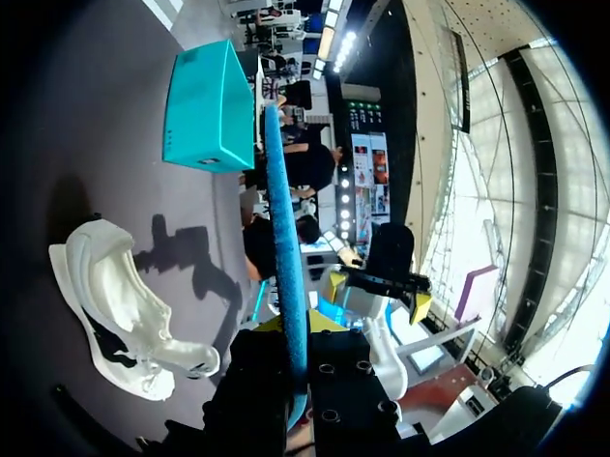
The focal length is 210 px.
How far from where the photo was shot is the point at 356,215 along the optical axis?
261.65 inches

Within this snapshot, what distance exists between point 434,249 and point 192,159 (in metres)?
6.282

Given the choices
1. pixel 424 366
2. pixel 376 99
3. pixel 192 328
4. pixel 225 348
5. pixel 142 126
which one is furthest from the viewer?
pixel 376 99

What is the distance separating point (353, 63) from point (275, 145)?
24.392ft

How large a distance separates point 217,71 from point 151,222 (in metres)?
0.340

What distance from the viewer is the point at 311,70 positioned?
209.85 inches

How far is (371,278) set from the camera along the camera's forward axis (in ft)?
0.881

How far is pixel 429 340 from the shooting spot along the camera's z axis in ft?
5.683

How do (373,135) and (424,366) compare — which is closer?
(424,366)

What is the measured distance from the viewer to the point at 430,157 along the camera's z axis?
4703 mm

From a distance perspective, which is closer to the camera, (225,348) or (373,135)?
(225,348)

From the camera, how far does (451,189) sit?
4.566 m

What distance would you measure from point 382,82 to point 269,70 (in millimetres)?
3566

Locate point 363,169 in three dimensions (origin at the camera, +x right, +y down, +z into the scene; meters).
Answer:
(1.888, -1.889, 6.179)

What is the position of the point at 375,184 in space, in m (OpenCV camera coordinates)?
(2.280, -1.439, 6.237)

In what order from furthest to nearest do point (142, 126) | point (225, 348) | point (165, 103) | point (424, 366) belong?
1. point (424, 366)
2. point (225, 348)
3. point (165, 103)
4. point (142, 126)

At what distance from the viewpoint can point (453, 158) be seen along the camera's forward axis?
437.5cm

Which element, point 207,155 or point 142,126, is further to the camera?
point 207,155

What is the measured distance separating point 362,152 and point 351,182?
1049 millimetres

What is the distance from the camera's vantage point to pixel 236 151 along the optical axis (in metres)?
0.687

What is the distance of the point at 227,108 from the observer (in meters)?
0.653

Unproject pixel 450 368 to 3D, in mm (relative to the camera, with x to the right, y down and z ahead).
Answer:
(2143, 2034, 1882)

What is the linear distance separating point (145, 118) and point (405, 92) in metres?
6.574
